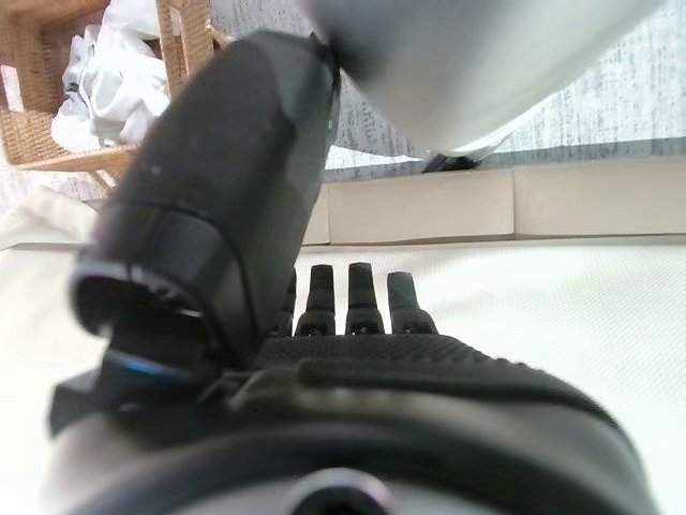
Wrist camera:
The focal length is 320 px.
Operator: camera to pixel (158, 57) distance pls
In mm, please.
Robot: 537
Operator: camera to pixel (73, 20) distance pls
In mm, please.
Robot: 601
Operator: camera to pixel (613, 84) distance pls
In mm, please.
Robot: 464
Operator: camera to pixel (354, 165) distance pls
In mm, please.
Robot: 654
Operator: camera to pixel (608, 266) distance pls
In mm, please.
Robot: 263
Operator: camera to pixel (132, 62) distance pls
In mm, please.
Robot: 527
